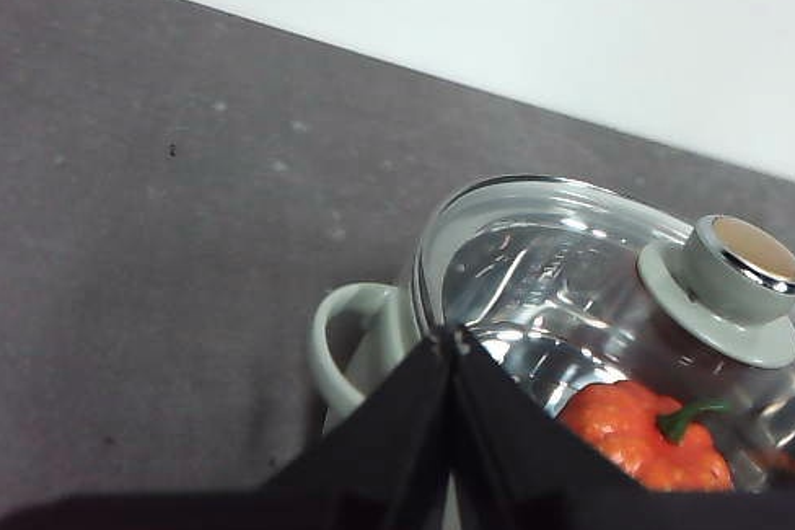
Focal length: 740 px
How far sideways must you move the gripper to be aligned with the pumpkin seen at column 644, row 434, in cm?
Right: 8.3 cm.

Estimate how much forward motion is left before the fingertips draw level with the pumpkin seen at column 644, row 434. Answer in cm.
~14.6 cm.

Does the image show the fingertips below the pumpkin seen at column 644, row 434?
No.

